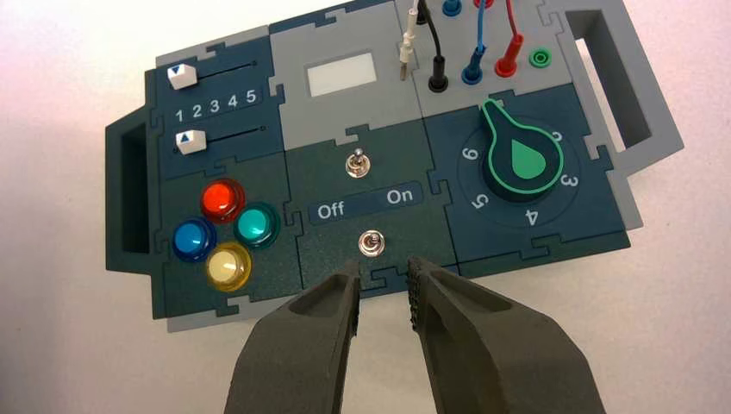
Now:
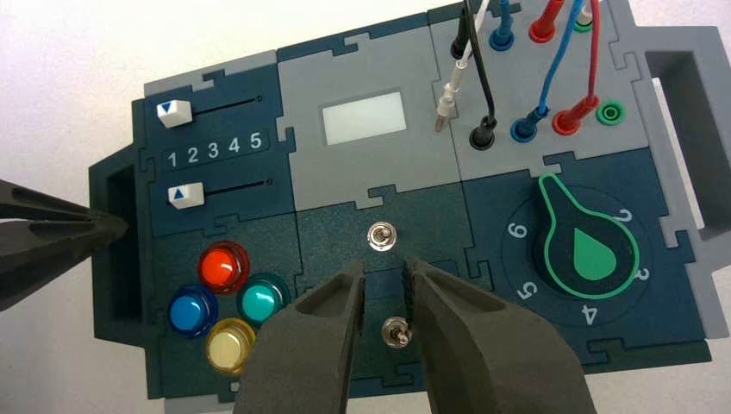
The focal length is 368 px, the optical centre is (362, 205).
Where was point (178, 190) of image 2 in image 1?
[184, 134]
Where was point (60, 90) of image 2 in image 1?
[76, 82]
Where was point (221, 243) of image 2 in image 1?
[221, 180]
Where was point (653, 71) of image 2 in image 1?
[576, 30]
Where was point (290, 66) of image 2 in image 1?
[280, 37]
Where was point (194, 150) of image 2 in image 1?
[198, 107]
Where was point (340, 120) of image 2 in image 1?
[322, 77]
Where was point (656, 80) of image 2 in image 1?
[581, 40]
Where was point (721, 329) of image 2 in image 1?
[637, 221]
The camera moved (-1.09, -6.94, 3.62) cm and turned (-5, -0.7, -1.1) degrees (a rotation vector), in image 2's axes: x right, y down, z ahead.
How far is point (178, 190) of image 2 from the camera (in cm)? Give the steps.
Same point in image 1: (184, 134)
Lens distortion: small
Corrected for the turn = (184, 134) rotated by (5, 0.7, 1.1) degrees = (188, 97)
Shift in y = 97 - 190 = -93 px
Pixels from centre = 97 - 205 = -108 px
Depth = (focal length * move down - pixels from centre * move ahead) / shift = (368 * (-6.94) - (-108) * 3.62) / (-93) = (-2553.92 - (-390.96)) / (-93) = -2162.96 / (-93) = 23.3 cm
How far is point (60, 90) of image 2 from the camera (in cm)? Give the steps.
Same point in image 1: (76, 82)
Lens distortion: small
Corrected for the turn = (76, 82) rotated by (5, 0.7, 1.1) degrees = (76, 41)
Shift in y = 41 - 90 = -49 px
Pixels from centre = 41 - 205 = -164 px
Depth = (focal length * move down - pixels from centre * move ahead) / shift = (368 * (-6.94) - (-164) * 3.62) / (-49) = (-2553.92 - (-593.68)) / (-49) = -1960.24 / (-49) = 40.0 cm
